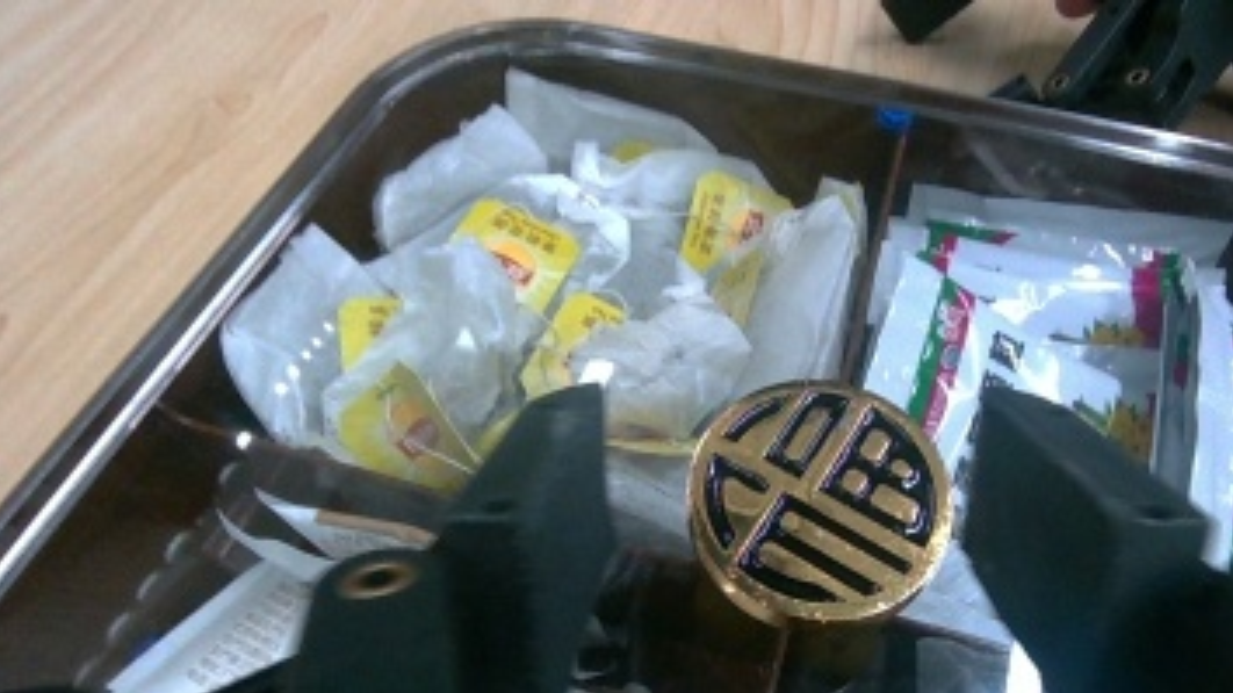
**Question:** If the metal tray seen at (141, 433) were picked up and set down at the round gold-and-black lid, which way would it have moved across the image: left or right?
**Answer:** right

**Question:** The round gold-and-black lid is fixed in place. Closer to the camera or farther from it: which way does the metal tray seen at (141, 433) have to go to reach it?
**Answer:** closer

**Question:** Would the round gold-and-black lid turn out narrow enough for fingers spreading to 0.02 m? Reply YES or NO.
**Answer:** NO

